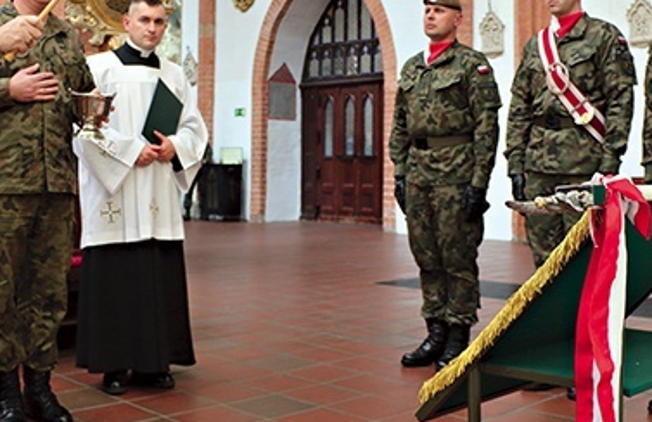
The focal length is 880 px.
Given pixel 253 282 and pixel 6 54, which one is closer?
pixel 6 54

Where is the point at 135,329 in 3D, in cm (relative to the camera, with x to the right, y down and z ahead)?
(-81, 50, 372)

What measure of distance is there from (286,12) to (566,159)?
12268 mm

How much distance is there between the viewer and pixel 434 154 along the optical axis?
427 cm

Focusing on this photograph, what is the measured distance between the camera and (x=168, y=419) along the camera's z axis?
3353 millimetres

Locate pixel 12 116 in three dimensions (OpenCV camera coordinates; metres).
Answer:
(-1.12, -0.34, 3.09)

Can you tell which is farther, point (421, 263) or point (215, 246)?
point (215, 246)

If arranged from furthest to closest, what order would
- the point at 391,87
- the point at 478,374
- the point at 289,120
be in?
the point at 289,120 → the point at 391,87 → the point at 478,374

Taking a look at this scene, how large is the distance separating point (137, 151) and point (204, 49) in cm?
1326

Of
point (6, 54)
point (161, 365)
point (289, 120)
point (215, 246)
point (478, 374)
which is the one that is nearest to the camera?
point (478, 374)

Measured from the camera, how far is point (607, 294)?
2053mm

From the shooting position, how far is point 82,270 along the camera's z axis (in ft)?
12.4

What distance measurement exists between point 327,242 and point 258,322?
20.1 ft

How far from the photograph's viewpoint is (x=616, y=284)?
2.06 m

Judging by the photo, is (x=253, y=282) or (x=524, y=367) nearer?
(x=524, y=367)

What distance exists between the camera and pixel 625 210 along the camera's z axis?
2.09 meters

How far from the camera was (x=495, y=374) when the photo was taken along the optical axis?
220 cm

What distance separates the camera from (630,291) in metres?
2.59

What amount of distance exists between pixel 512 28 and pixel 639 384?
10583 millimetres

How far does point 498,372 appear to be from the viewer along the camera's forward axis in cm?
216

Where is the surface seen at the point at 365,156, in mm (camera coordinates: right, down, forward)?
(692, -959, 15554)

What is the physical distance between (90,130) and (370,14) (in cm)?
1217

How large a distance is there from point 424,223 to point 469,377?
7.29ft
